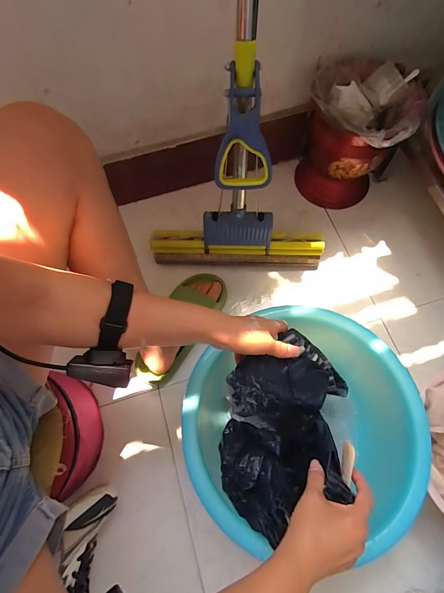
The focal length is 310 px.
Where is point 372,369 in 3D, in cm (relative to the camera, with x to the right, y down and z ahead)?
(26.2, 12.7, 54.7)

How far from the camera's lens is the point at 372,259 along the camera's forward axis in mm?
737

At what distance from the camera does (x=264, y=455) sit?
1.720 ft

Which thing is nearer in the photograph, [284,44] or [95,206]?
[95,206]

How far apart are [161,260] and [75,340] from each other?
41.6 centimetres

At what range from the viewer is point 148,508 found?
0.581 metres

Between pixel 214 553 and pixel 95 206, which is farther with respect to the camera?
pixel 214 553

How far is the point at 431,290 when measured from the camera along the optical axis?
0.710 meters

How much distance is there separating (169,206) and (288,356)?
564 millimetres

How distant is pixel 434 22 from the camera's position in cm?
64.4

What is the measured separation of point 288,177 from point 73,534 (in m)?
0.863

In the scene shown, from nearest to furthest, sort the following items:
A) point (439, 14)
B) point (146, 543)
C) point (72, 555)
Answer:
point (72, 555), point (146, 543), point (439, 14)

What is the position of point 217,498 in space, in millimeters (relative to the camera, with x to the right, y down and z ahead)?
(-7, 297, 463)

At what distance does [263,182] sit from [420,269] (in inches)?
18.77

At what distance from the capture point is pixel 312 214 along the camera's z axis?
0.788m

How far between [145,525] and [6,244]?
52.7 centimetres

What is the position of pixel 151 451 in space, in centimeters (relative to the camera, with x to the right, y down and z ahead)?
(-13.7, 30.2, 61.1)

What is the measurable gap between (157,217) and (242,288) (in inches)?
11.50

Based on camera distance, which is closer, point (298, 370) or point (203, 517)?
point (298, 370)

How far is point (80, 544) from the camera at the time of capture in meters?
0.493

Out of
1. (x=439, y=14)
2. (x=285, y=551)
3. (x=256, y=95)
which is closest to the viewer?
(x=285, y=551)

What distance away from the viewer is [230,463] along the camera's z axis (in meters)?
0.531

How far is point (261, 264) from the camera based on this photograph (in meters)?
0.723
